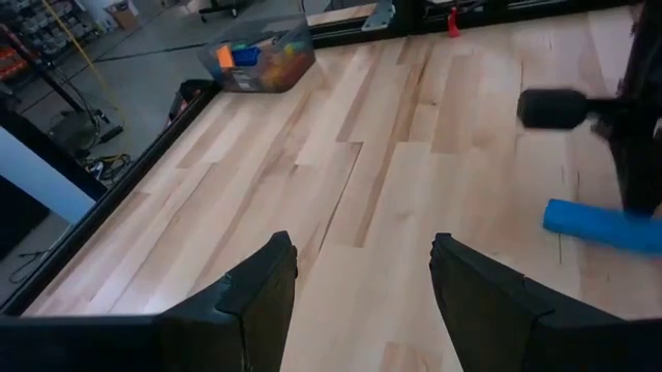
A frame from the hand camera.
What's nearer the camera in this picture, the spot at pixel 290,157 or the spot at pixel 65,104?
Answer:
the spot at pixel 290,157
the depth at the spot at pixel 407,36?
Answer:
594 millimeters
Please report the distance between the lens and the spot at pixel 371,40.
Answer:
622 millimeters
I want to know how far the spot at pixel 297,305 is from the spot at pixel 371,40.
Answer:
505 millimeters
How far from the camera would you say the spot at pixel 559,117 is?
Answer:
247 millimeters
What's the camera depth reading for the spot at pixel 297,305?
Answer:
310 millimeters
